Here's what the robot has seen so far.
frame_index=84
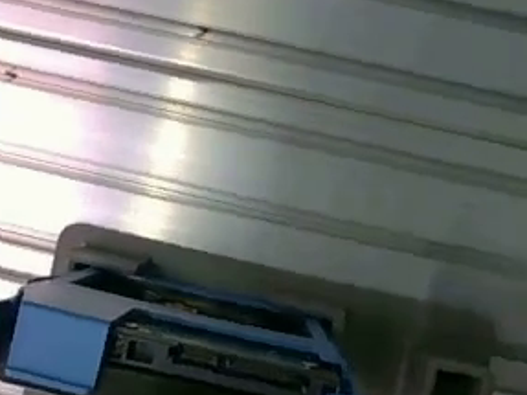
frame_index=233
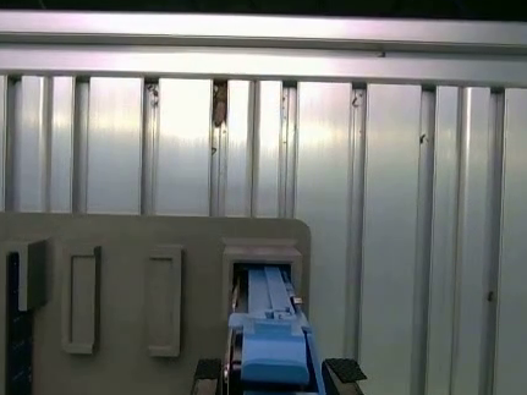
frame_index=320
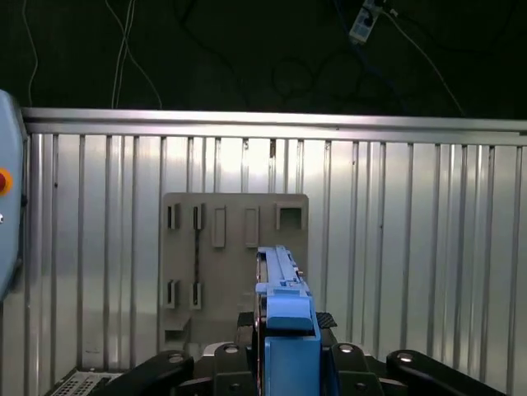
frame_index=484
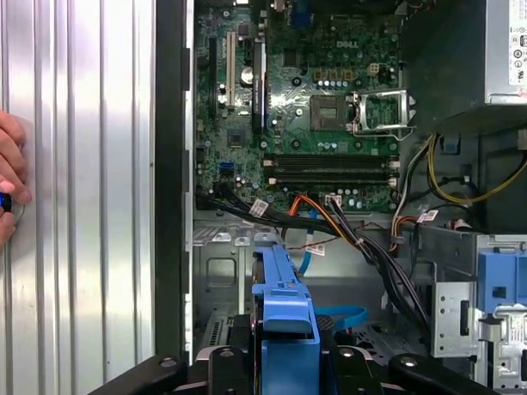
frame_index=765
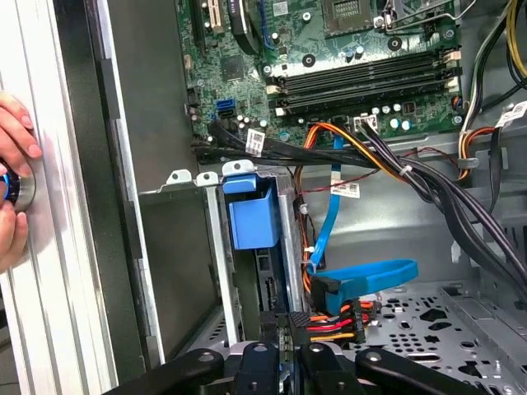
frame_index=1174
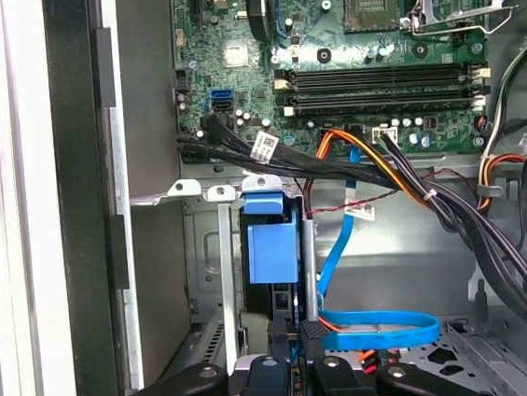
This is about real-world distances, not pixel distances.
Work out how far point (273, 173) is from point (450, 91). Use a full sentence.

A string stretched from point (273, 173) to point (450, 91) would measure 15.7 centimetres.

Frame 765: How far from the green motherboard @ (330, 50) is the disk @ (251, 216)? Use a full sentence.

The actual distance between the disk @ (251, 216) and the green motherboard @ (330, 50) is close to 20.1 centimetres.

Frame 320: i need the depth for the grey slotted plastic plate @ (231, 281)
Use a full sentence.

Seen from the camera, the grey slotted plastic plate @ (231, 281) lies at a depth of 47.2 centimetres.

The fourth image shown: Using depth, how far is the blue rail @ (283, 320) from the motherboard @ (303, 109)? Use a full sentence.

Measured in 3D, the distance from the blue rail @ (283, 320) to the motherboard @ (303, 109) is 33.1 centimetres.

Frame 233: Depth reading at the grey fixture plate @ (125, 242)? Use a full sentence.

The grey fixture plate @ (125, 242) sits 27.1 centimetres from the camera.

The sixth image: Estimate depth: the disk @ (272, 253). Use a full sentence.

Along the camera's viewing axis, the disk @ (272, 253) is 16.5 centimetres out.

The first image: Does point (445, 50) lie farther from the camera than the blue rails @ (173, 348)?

Yes

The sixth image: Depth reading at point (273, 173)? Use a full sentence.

The distance from the camera to point (273, 173) is 24.5 centimetres.

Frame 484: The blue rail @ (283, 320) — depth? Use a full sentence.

The estimated depth of the blue rail @ (283, 320) from the camera is 11.9 centimetres.

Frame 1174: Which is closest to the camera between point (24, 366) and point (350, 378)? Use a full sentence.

Of point (24, 366) and point (350, 378), the one in front from the camera's view is point (350, 378).

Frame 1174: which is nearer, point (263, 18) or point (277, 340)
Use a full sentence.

Of point (263, 18) and point (277, 340), the camera is closer to point (277, 340).

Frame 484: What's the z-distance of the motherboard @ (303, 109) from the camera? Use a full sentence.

Along the camera's viewing axis, the motherboard @ (303, 109) is 41.2 centimetres out.

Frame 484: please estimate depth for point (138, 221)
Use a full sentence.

Measured from the camera, point (138, 221) is 42.3 centimetres away.

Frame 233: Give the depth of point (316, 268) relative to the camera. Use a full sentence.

The distance from the camera to point (316, 268) is 28.4 centimetres.

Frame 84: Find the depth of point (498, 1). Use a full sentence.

The camera depth at point (498, 1) is 37.0 centimetres.

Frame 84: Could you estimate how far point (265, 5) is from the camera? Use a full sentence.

The camera sees point (265, 5) at a depth of 37.0 centimetres.

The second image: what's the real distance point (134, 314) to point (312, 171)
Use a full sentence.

The distance of point (134, 314) from point (312, 171) is about 13.0 centimetres.

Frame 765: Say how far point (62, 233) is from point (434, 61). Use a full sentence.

In the real scene, point (62, 233) and point (434, 61) are separated by 43.3 centimetres, point to point.

